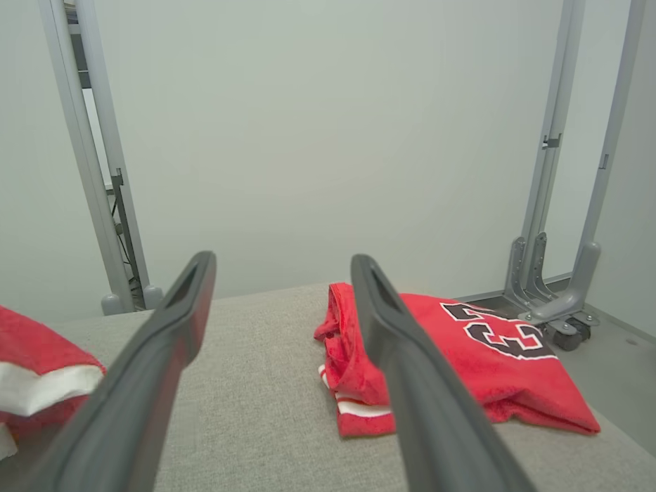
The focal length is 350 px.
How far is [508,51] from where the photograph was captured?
2.672ft

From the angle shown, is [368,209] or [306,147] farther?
[368,209]

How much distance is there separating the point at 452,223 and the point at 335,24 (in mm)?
526

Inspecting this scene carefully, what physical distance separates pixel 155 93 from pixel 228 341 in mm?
527

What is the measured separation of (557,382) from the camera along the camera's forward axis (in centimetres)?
27.3

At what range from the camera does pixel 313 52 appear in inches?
27.16

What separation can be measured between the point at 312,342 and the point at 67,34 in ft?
2.205

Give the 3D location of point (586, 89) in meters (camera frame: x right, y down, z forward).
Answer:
(0.600, -0.362, 0.864)

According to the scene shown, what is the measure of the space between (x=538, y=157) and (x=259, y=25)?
736 mm

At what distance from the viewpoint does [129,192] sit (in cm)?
65.6

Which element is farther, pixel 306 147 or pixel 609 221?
pixel 609 221

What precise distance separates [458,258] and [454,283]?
0.075 m

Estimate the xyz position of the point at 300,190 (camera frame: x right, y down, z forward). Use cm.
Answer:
(-6.1, -12.3, 76.4)

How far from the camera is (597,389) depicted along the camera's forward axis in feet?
2.506

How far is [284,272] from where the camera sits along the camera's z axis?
2.663ft

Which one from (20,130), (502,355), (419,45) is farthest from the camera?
(419,45)

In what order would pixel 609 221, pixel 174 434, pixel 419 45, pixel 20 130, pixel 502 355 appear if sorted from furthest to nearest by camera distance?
pixel 609 221
pixel 419 45
pixel 20 130
pixel 502 355
pixel 174 434

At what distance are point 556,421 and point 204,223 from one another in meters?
0.663

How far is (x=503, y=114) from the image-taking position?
2.818ft

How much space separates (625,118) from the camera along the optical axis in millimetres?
790

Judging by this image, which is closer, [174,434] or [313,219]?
[174,434]

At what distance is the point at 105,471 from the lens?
47 mm

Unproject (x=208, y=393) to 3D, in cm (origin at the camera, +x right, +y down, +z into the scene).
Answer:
(-9.9, 12.3, 26.6)
